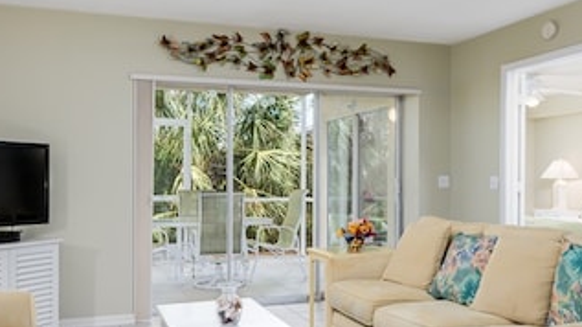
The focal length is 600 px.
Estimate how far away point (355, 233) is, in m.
4.344
